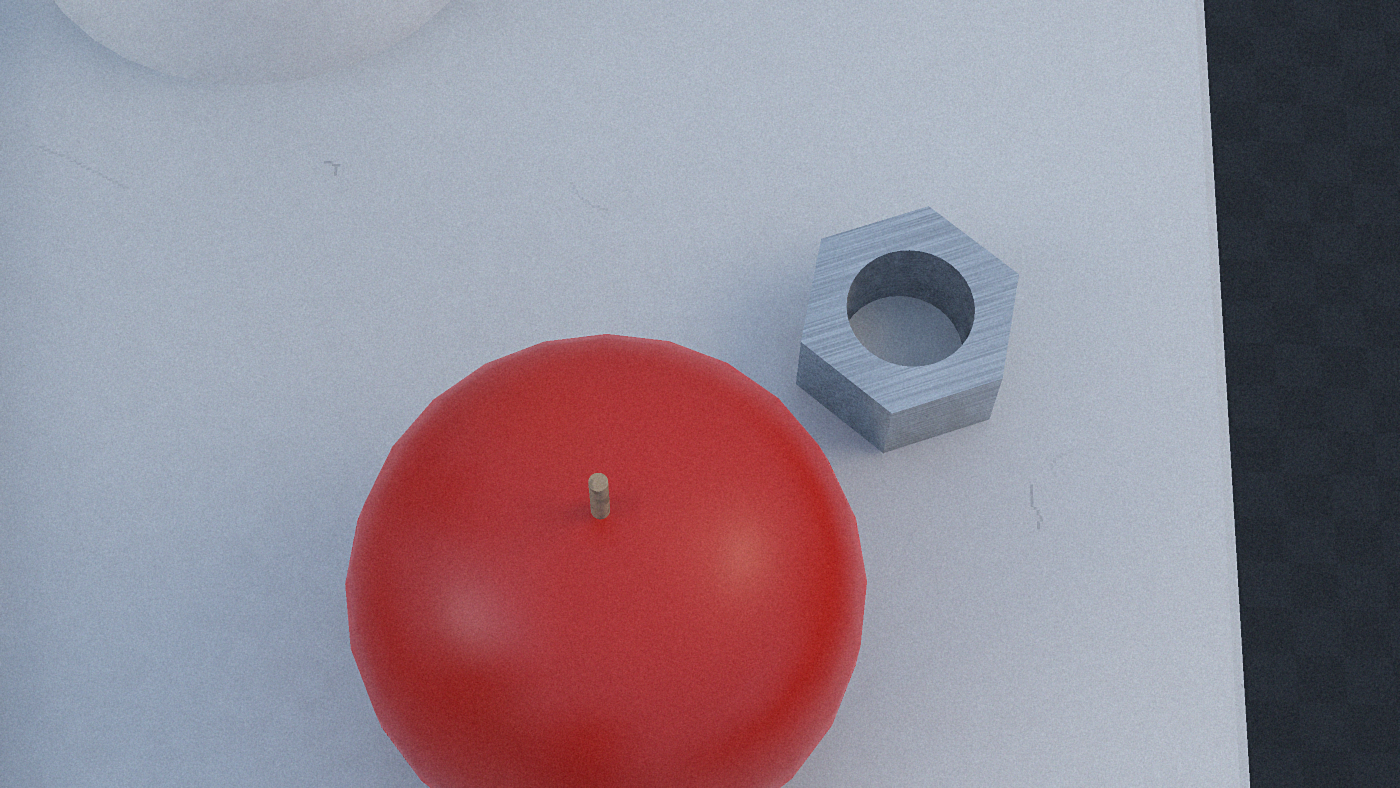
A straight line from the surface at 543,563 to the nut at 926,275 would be 4.2 in long.
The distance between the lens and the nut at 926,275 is 15.1 in.
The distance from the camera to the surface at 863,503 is 14.8 in.
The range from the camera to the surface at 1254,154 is 42.9 in.
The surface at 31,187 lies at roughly 15.7 in from the camera.
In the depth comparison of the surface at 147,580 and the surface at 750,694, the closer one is the surface at 750,694.
